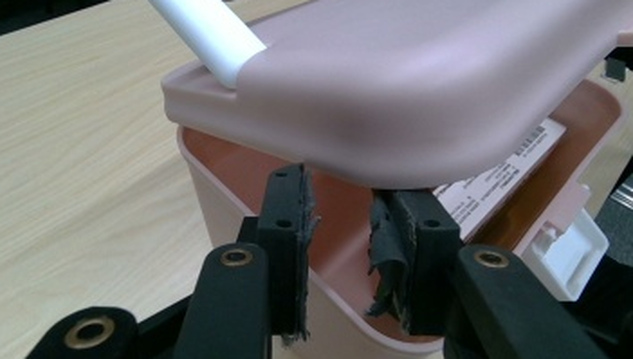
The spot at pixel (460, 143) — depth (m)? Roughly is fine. 0.09 m.
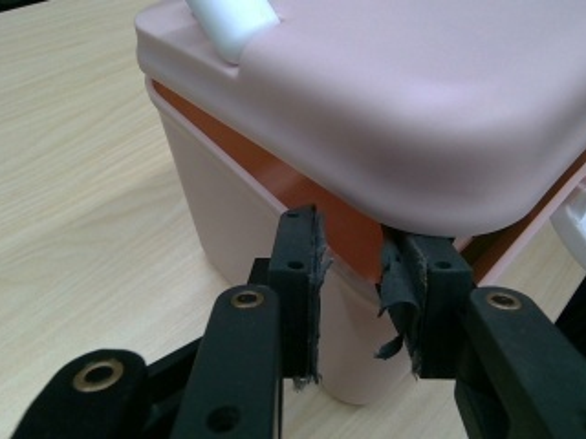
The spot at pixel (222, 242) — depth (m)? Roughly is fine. 0.21 m.
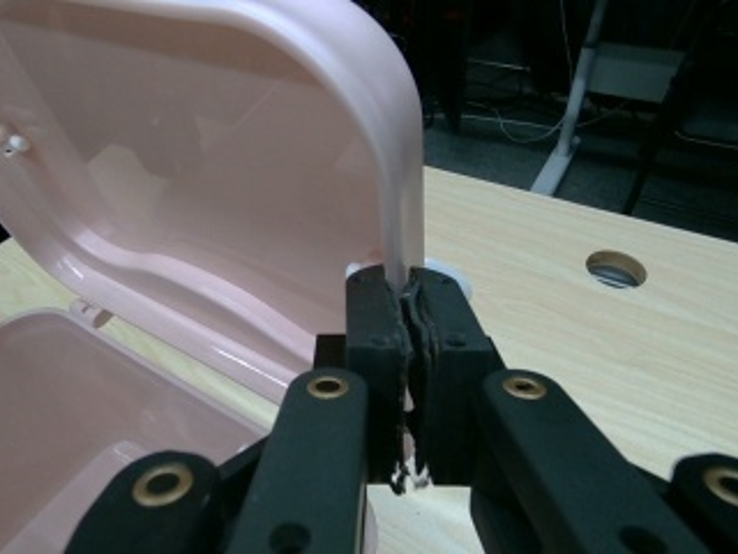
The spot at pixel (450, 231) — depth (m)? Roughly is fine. 0.49 m.
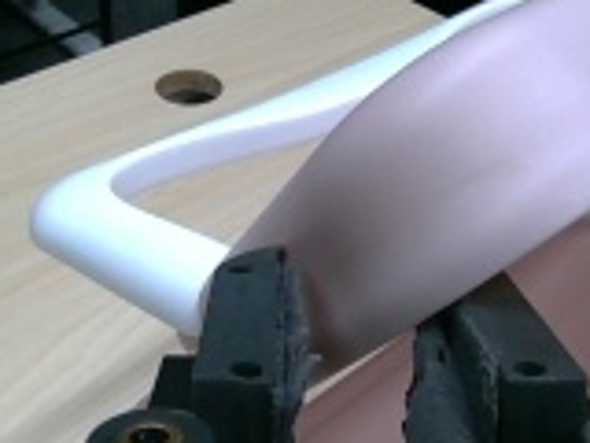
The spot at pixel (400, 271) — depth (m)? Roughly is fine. 0.09 m.
